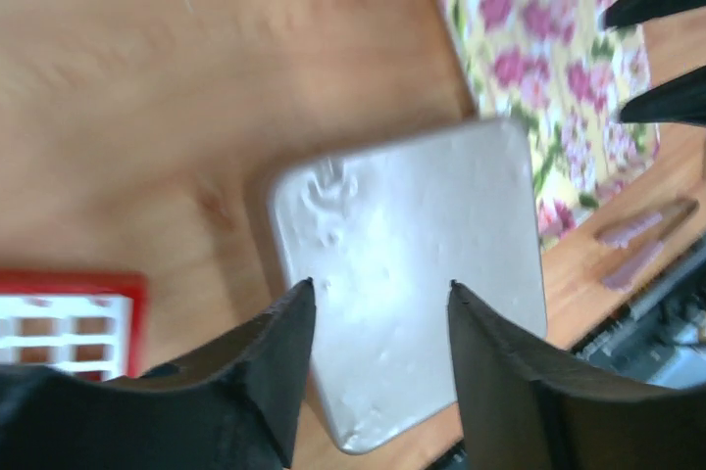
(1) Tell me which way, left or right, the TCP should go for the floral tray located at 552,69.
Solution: From what I can see, right.
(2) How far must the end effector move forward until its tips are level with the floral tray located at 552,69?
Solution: Still 268 mm.
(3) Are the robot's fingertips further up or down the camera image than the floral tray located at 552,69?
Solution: In the camera image, the robot's fingertips appear further down.
